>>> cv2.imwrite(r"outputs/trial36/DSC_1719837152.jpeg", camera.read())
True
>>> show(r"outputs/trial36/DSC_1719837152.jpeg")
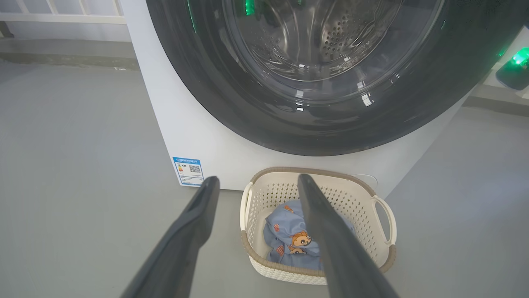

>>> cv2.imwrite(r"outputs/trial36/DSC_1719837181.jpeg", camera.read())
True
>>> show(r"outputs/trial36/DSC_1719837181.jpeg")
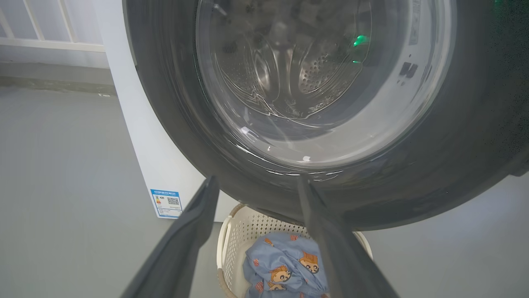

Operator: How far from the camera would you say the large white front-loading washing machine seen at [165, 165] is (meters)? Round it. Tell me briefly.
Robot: I'd say 0.42 meters.
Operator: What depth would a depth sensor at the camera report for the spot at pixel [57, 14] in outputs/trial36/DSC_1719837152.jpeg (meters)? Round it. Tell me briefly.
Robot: 0.88 meters or so.
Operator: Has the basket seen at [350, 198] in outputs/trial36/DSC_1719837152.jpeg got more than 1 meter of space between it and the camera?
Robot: No.
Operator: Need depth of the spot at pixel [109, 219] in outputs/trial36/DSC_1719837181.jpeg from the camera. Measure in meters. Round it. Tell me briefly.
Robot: Approximately 0.54 meters.
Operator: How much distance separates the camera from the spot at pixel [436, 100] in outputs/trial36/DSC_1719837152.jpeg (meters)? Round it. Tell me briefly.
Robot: Roughly 0.30 meters from the viewpoint.
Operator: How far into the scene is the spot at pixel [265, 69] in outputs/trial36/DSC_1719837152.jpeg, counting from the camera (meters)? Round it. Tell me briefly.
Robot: Looks like 0.35 meters.
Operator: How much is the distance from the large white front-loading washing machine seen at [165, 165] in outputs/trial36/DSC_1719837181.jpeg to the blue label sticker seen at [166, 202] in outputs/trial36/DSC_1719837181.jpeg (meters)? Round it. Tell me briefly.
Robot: Roughly 0.13 meters.
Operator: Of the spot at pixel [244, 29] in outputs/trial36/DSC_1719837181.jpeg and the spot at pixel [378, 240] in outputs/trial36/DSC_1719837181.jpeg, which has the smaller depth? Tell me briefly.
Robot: The spot at pixel [244, 29] in outputs/trial36/DSC_1719837181.jpeg is closest.
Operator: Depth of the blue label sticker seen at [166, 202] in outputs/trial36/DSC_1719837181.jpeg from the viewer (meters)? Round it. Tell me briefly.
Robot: 0.50 meters.
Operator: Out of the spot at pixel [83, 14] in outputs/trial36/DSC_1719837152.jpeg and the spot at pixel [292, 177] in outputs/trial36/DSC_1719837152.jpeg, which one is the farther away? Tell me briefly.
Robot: The spot at pixel [83, 14] in outputs/trial36/DSC_1719837152.jpeg is deeper.
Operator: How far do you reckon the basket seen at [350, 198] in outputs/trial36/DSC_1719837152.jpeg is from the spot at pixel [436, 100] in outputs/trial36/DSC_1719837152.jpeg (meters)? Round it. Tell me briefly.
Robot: I get 0.27 meters.
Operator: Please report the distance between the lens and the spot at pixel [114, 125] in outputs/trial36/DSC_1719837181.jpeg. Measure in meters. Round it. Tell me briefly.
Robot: It's roughly 0.87 meters from the lens.
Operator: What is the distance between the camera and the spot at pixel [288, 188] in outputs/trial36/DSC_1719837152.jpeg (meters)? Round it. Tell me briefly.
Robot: Maybe 0.51 meters.
